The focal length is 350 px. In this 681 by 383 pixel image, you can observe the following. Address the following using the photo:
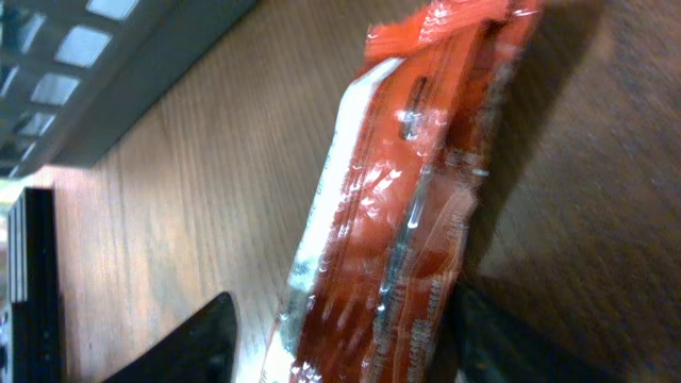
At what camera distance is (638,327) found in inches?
2.84

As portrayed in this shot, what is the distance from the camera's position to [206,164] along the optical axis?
168 mm

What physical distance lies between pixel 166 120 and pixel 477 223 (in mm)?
175

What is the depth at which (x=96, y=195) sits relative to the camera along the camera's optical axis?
0.247 metres

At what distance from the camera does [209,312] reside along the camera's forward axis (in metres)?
0.075

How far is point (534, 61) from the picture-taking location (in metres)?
0.087

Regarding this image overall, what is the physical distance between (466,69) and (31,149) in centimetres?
26.2

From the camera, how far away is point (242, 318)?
0.477 ft

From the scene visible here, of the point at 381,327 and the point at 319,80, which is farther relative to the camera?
the point at 319,80

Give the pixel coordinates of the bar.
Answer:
[404, 213]

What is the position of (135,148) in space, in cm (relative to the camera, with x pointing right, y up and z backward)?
(-12.7, 2.6, -21.5)

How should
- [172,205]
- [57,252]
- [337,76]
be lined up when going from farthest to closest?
[57,252], [172,205], [337,76]

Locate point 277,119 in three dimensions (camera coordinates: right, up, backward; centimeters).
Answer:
(-2.5, 2.9, -14.1)

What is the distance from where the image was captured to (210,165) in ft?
0.547

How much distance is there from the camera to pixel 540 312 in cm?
8.3

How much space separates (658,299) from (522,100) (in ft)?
0.172

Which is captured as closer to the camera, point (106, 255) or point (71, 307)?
point (106, 255)

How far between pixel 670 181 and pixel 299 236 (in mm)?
104
